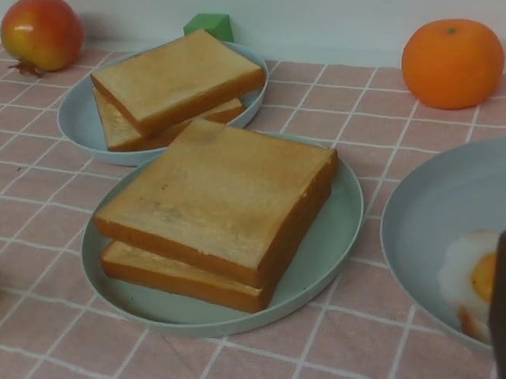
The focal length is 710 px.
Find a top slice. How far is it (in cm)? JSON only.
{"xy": [175, 80], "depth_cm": 59.5}
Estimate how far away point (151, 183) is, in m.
0.458
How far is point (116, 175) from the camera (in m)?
0.557
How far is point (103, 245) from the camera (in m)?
0.481
